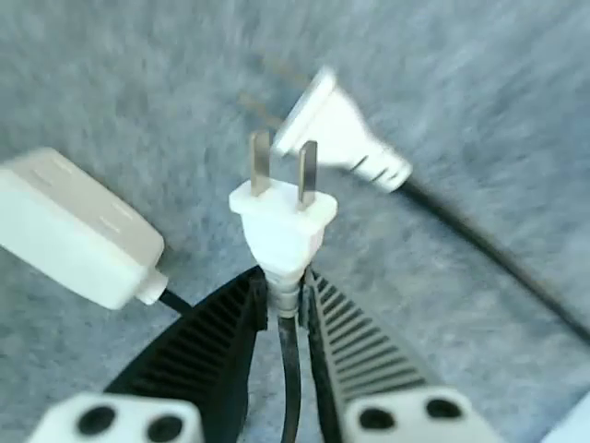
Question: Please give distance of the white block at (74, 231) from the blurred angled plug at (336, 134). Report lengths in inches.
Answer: Best guess: 3.2 in.

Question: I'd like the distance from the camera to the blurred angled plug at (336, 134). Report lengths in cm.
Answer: I'd say 12.5 cm.

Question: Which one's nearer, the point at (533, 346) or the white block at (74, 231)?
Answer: It looks like the white block at (74, 231) is nearer.

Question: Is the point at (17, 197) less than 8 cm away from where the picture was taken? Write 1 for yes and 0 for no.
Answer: 0

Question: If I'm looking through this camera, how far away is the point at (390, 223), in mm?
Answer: Around 146 mm.

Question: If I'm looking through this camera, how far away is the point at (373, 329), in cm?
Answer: 9.9 cm or so.

